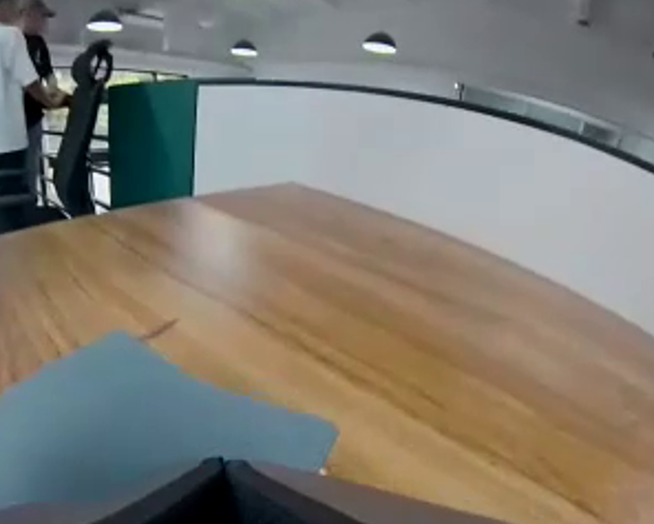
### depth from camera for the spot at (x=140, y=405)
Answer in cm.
14.1 centimeters, roughly.

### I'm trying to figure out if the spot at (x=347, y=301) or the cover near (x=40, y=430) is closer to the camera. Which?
That's the cover near (x=40, y=430).

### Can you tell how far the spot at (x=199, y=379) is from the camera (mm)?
It's 181 millimeters away.

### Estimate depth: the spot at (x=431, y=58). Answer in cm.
It's 565.0 centimeters away.

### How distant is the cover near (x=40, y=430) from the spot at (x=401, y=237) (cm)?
Around 52.1 centimeters, point to point.

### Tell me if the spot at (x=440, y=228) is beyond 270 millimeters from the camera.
Yes

